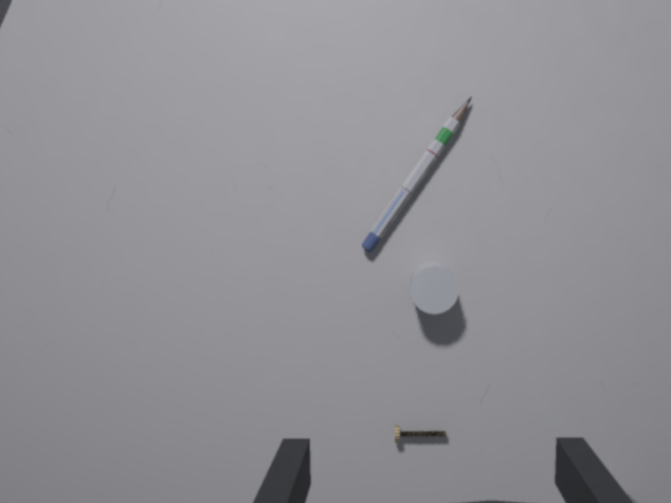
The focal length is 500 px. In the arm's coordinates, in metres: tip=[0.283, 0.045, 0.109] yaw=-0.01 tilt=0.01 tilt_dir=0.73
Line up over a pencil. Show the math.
Pencil: at (414, 178)
Going straight down, the gripper lands at: (413, 329)
Gap right in the picture ≈ -0.001 m
Gap up in the picture ≈ 0.084 m
Picture right, in the arm's axes = (cos(yaw), sin(yaw)) = (cos(-0.01), sin(-0.01)) = (1.000, -0.010)
Picture up, in the arm's axes = (-sin(yaw), cos(yaw)) = (0.010, 1.000)
Move = gap right × picture right + gap up × picture up = -0.001 × (1.000, -0.010) + 0.084 × (0.010, 1.000) = (0.000, 0.084) m
Goal = tip + move = (0.283, 0.045) + (0.000, 0.084) = (0.283, 0.129) m
Length of the move = √(0.000² + 0.084²) = 0.084 m
Lined up before the move (within 0.02 m)? 0.084 ≥ 0.02, so no
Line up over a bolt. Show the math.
Bolt: at (417, 433)
Going straight down, the gripper lands at: (413, 329)
Gap right in the picture ≈ 0.002 m
Gap up in the picture ≈ -0.059 m
Picture right, in the arm's axes = (cos(yaw), sin(yaw)) = (cos(-0.01), sin(-0.01)) = (1.000, -0.010)
Picture up, in the arm's axes = (-sin(yaw), cos(yaw)) = (0.010, 1.000)
Move = gap right × picture right + gap up × picture up = 0.002 × (1.000, -0.010) + (-0.059) × (0.010, 1.000) = (0.001, -0.059) m
Goal = tip + move = (0.283, 0.045) + (0.001, -0.059) = (0.284, -0.014) m
Length of the move = √(0.001² + (-0.059)²) = 0.059 m
Lined up before the move (within 0.02 m)? 0.059 ≥ 0.02, so no
